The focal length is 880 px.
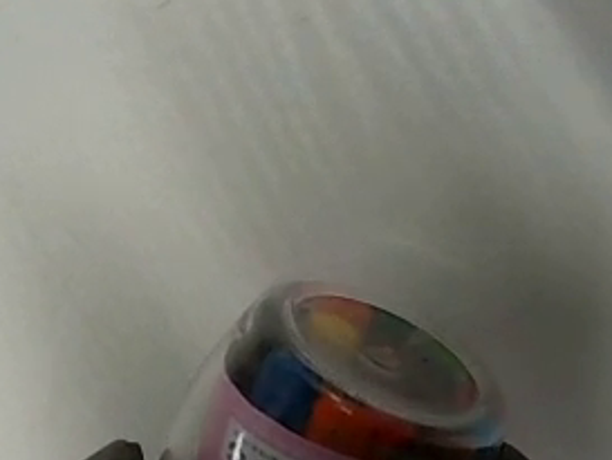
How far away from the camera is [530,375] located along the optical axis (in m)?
0.15

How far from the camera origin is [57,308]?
0.572 feet

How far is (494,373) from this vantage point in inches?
5.95

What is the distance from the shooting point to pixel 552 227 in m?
0.14

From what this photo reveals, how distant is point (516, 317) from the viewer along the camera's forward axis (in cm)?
14.8

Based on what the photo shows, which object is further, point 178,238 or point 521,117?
point 178,238

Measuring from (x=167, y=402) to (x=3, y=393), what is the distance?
37mm

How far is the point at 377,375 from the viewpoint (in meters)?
0.12

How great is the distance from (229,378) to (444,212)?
5.0 centimetres

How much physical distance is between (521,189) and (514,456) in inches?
1.71

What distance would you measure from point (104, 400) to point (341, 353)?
0.07 m

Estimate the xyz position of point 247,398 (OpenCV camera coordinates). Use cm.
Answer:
(-0.8, 2.3, 11.7)

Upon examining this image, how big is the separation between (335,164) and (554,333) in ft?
0.15

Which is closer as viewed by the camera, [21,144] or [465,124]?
[465,124]

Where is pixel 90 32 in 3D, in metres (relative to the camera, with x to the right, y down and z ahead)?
(-0.037, -0.034, 0.161)

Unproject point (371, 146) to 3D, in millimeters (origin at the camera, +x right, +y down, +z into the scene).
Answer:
(11, -14, 151)

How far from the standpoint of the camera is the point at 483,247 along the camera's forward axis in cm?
14.8

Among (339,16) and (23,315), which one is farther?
(23,315)

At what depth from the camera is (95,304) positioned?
0.17 m

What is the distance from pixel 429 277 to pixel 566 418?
35 millimetres

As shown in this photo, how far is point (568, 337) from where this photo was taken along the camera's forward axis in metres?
0.15
